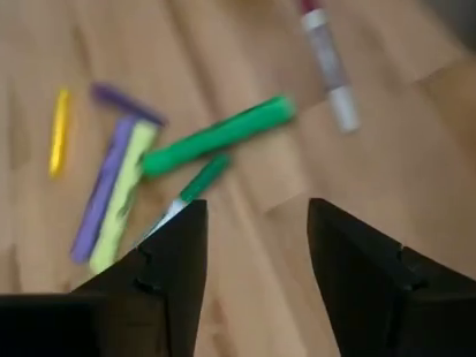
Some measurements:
Query: Is the green marker at 218,135 located at the right of the gripper, in this picture?
Result: No.
Query: What's the approach-axis offset to the green marker at 218,135 from the fingertips? (Unit: inches) Round it.
Result: 6
